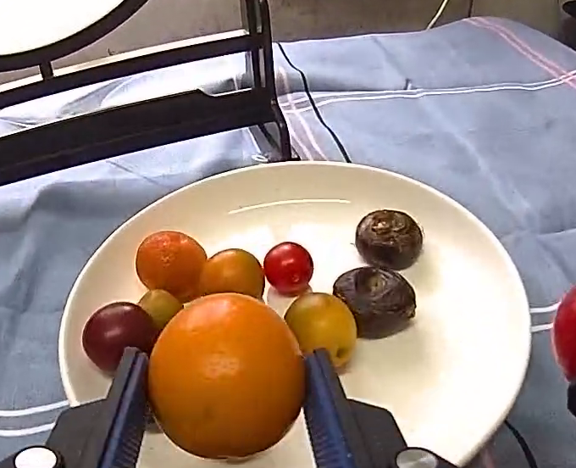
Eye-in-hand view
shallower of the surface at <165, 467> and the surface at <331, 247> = the surface at <165, 467>
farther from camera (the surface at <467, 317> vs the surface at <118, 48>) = the surface at <118, 48>
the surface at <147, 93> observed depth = 53.9 centimeters
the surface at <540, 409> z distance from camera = 24.2 centimeters
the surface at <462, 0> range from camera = 109.8 centimeters
